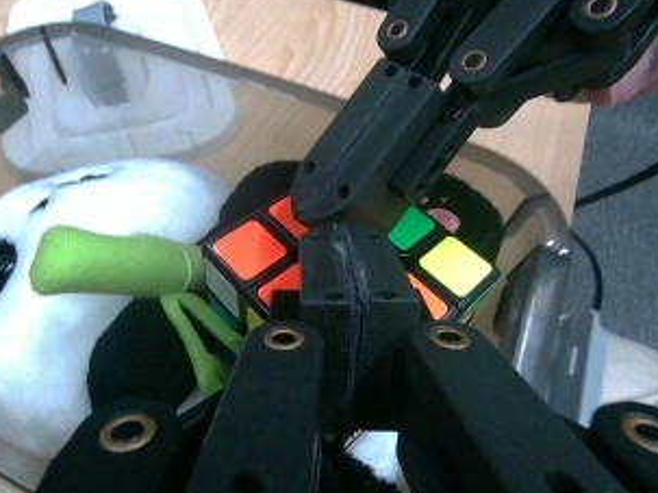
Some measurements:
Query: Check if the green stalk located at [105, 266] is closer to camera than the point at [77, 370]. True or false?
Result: true
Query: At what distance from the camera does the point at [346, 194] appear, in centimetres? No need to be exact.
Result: approximately 10 centimetres
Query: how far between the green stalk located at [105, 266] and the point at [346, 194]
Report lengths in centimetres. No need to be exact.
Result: approximately 7 centimetres
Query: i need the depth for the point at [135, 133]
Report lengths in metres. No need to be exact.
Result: approximately 0.23 metres
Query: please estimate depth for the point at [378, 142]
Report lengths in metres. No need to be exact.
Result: approximately 0.10 metres
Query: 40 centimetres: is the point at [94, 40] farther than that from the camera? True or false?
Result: false
